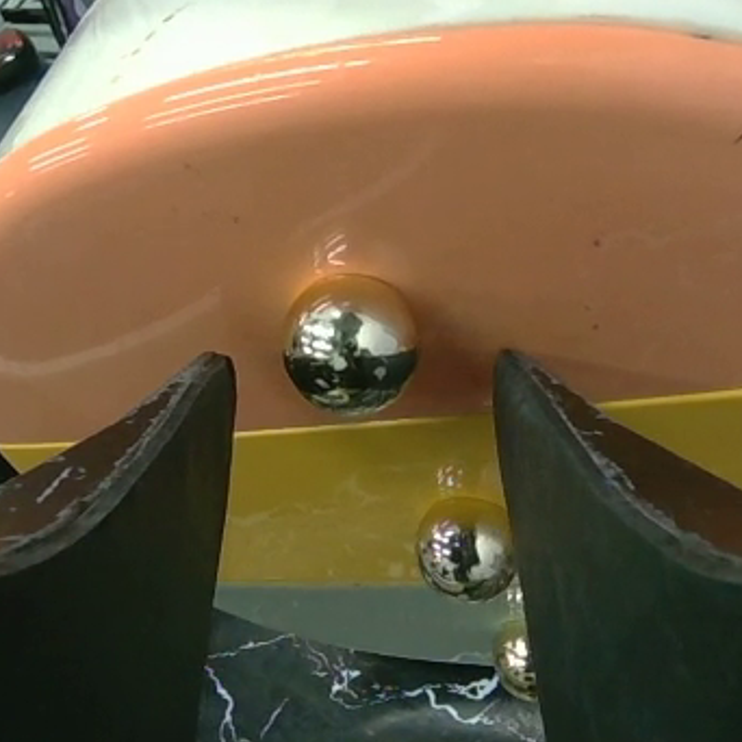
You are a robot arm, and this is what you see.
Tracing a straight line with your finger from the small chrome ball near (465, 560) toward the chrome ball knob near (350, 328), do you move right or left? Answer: Left
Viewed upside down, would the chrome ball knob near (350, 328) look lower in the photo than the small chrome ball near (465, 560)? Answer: Yes
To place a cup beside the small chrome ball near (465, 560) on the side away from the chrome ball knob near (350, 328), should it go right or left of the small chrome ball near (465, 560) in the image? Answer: Right
